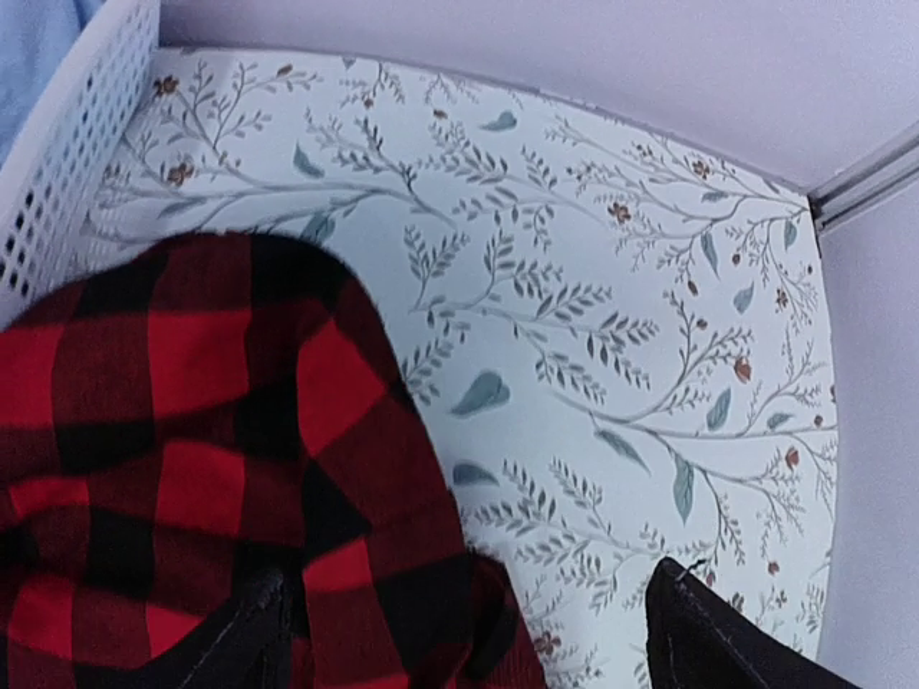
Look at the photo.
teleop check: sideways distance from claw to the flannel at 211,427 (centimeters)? 11 centimeters left
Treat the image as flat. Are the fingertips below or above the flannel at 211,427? below
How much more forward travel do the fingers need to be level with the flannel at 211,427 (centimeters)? about 9 centimeters
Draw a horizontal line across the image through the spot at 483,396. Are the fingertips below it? yes
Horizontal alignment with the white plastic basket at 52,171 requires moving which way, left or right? left
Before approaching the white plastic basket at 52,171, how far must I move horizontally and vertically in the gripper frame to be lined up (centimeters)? 18 centimeters left; 9 centimeters up
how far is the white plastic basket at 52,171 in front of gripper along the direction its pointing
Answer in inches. about 4 inches
